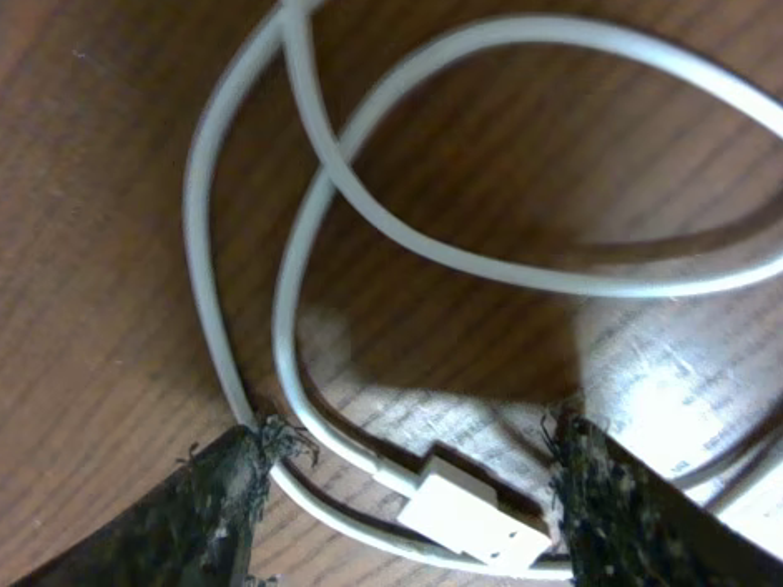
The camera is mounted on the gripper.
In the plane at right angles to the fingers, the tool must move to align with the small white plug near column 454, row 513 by 0.01 metres right and 0.01 metres down.
